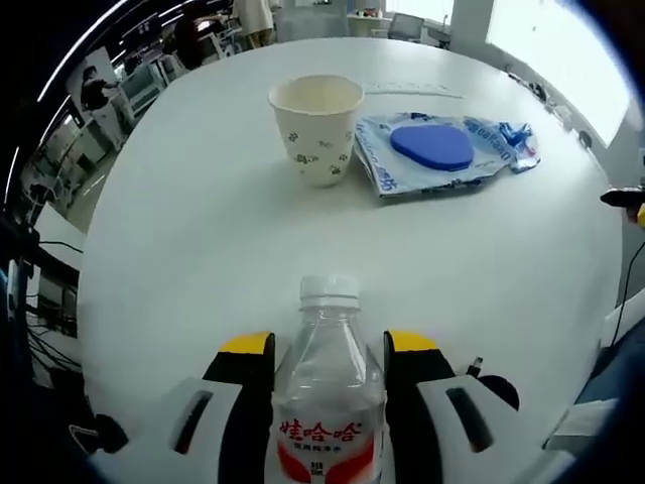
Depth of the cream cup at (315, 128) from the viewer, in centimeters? 12.2 cm
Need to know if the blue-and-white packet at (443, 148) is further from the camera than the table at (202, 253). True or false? true
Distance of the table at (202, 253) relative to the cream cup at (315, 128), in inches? 5.3 in
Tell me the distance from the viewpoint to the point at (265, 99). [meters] 0.270 m
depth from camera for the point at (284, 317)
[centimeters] 13.6 cm
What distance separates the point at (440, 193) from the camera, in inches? 7.1 in
